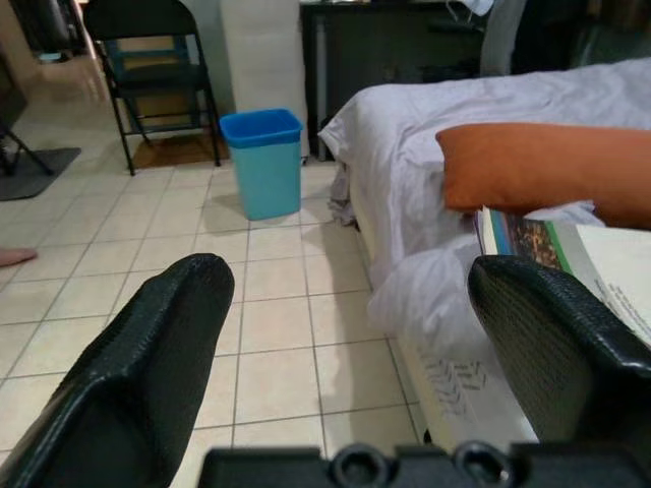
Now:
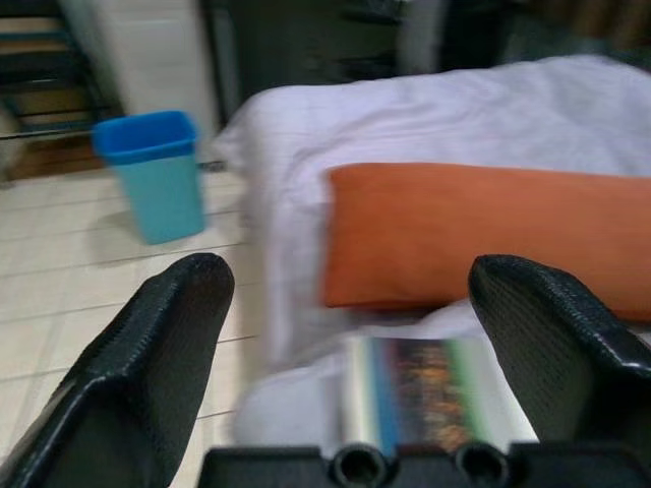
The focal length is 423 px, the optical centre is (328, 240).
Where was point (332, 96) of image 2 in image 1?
[425, 90]
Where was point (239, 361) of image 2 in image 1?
[338, 308]
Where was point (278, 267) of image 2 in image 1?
[396, 207]
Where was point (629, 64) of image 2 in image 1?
out of view
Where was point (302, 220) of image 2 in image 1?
[415, 172]
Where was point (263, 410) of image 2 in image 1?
[411, 271]
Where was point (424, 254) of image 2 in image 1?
[526, 175]
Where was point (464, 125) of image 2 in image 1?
[543, 112]
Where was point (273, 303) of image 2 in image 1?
[391, 233]
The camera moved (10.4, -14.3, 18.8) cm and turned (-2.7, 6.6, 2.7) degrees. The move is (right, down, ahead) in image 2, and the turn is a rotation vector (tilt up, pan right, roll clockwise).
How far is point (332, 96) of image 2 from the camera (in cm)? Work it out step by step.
Match in image 1: (425, 90)
Lens distortion: small
With the camera's turn undone = (425, 90) rotated by (2.7, -6.6, -2.7) degrees = (369, 67)
Disparity in x = 369 − 332 = 37 px
Pixels from centre = 369 − 328 = 41 px
Depth = (focal length × move right − pixels from centre × move ahead) / disparity = (423 × 10.4 − 41 × 18.8) / 37 = (4399.2 − 770.8) / 37 = 3628.4 / 37 = 98.1 cm
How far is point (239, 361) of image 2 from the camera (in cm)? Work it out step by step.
Match in image 1: (338, 308)
Lens distortion: small
With the camera's turn undone = (338, 308) rotated by (2.7, -6.6, -2.7) degrees = (292, 288)
Disparity in y = 288 − 361 = -73 px
Pixels from centre = 288 − 240 = 48 px
Depth = (focal length × move down − pixels from centre × move ahead) / disparity = (423 × (-14.3) − 48 × 18.8) / (-73) = (-6048.9 − 902.4) / (-73) = -6951.3 / (-73) = 95.2 cm
